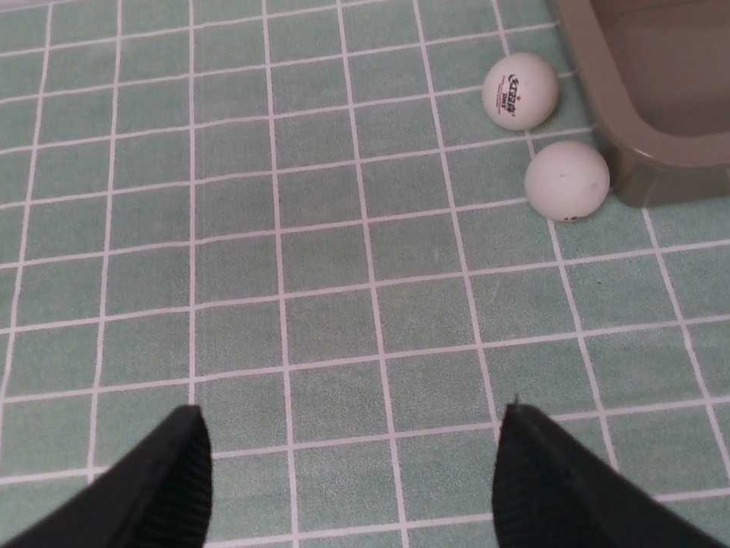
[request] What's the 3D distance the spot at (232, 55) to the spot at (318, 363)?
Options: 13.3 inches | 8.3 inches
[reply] 8.3 inches
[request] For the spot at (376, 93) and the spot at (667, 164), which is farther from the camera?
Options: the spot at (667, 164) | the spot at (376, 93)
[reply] the spot at (376, 93)
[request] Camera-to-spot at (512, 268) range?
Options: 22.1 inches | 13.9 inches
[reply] 13.9 inches
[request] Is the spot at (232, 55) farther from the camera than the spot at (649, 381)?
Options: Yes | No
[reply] Yes
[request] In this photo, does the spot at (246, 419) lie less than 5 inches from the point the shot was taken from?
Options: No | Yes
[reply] No
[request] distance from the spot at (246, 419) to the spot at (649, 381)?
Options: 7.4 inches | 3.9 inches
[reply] 7.4 inches
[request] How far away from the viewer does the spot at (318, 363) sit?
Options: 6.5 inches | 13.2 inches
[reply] 13.2 inches
